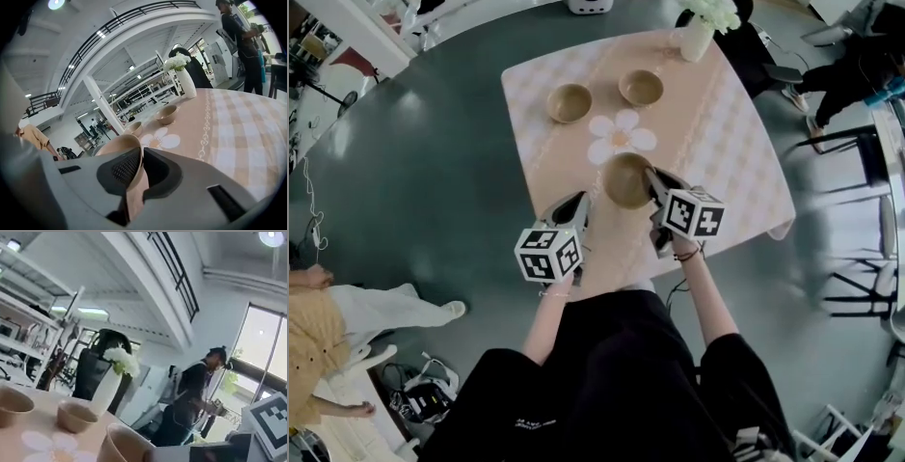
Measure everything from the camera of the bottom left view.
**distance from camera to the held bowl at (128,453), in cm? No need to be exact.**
About 19 cm from the camera.

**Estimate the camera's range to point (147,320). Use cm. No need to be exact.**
The camera is 433 cm from point (147,320).

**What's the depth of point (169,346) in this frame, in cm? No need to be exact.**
About 465 cm.

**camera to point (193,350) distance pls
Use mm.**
About 4382 mm from the camera.

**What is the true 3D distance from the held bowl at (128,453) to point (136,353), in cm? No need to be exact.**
I'd say 472 cm.

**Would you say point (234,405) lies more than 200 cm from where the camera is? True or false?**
True.

